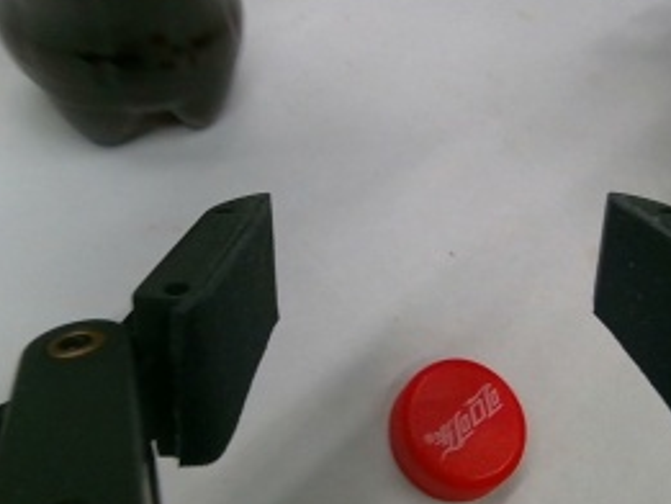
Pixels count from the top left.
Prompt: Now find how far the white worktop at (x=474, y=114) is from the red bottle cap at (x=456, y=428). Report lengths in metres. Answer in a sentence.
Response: The straight-line distance between the red bottle cap at (x=456, y=428) and the white worktop at (x=474, y=114) is 0.119 metres.

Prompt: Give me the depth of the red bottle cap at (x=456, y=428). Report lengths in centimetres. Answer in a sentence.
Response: The z-distance from the camera to the red bottle cap at (x=456, y=428) is 12.5 centimetres.

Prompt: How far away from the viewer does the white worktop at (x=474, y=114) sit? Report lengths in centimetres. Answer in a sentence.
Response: The white worktop at (x=474, y=114) appears at a camera distance of 19.9 centimetres.

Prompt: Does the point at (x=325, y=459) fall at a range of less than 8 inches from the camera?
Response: Yes.

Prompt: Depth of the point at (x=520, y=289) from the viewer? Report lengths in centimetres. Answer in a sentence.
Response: The range from the camera to the point at (x=520, y=289) is 16.2 centimetres.

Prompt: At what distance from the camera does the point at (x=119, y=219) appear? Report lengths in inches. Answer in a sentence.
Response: The point at (x=119, y=219) is at a depth of 6.3 inches.

